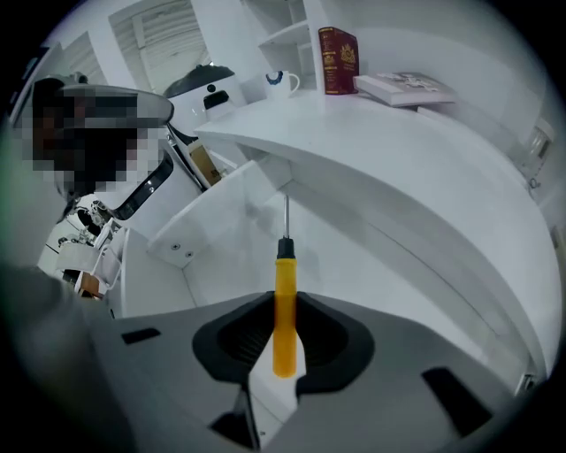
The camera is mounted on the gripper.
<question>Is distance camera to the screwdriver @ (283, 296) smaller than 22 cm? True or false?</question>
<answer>True</answer>
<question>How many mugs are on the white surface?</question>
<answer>One mug</answer>
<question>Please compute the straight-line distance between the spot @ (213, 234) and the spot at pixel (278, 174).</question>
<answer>~16 cm</answer>
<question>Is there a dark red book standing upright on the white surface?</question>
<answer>Yes, a dark red book is standing upright there.</answer>
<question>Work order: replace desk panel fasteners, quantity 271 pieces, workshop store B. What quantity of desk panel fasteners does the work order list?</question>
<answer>271 pieces</answer>
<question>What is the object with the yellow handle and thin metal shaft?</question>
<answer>A screwdriver</answer>
